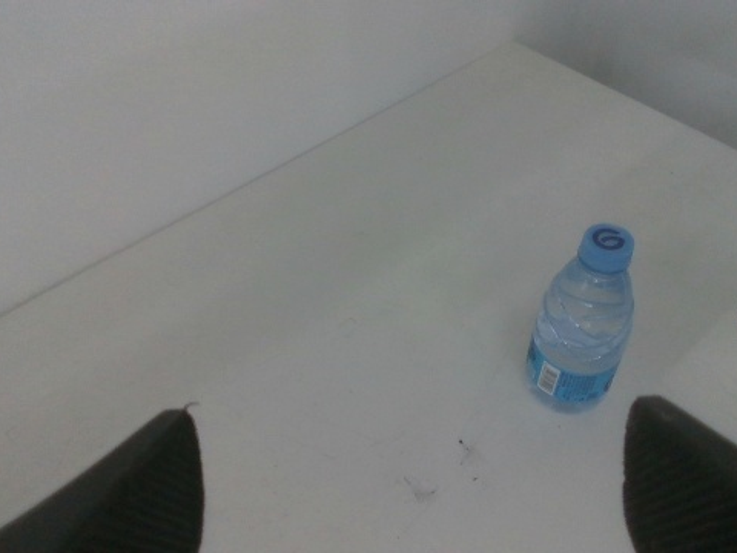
**Question:** How much is the distance from point (333, 235) to point (593, 152) (centimetres)? Digits only.
**Answer:** 29.9

**Question:** What depth does the camera see point (333, 235) at (centimetres)? Digits only.
**Answer:** 67.9

**Question:** How far from the camera would you say point (478, 369) is (centimetres)? Digits only.
**Answer:** 56.5

**Question:** Point (697, 400) or point (593, 152): which one is nearer the camera?
**Answer:** point (697, 400)

**Question:** Checking: how far is point (627, 49) from my camera right now (centimetres)? Digits only.
**Answer:** 95.5

**Question:** How far away does point (413, 327) sit from the point where this was shot (centimetres)? Digits only.
**Answer:** 59.7

